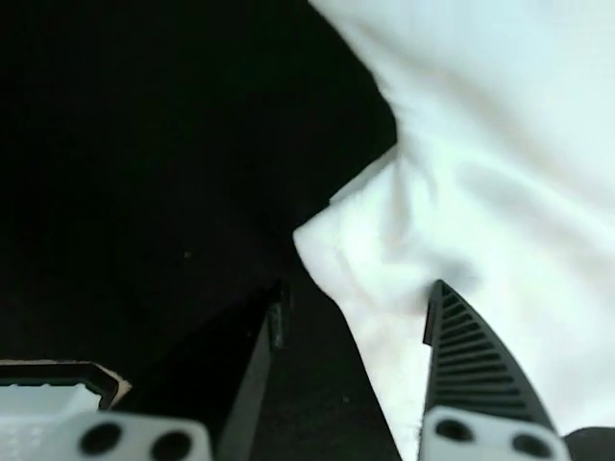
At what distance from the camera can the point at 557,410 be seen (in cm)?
15.4

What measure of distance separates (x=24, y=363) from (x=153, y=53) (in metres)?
0.13

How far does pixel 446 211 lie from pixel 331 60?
0.05m

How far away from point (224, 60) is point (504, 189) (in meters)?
0.08

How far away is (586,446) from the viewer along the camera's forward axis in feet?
0.53

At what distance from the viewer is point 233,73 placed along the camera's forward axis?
108 mm

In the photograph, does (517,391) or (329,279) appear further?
(329,279)

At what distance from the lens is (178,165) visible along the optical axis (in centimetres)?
12.0

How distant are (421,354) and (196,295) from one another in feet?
0.26

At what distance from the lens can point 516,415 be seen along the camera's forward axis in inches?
3.12

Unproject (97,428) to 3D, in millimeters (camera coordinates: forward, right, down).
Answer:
(74, -37, 34)

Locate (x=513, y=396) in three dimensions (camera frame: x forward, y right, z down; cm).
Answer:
(8.4, 3.8, 3.2)

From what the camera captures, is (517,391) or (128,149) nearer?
(517,391)

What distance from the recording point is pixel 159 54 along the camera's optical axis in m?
0.11

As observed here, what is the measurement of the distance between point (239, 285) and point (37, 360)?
0.09 meters

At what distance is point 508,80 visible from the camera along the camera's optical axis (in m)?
0.11

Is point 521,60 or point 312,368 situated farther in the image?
point 312,368

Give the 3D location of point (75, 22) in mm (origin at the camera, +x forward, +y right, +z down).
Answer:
(104, -59, -50)

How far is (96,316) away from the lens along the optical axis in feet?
0.49

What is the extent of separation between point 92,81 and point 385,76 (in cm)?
7.5

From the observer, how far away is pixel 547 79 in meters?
0.11
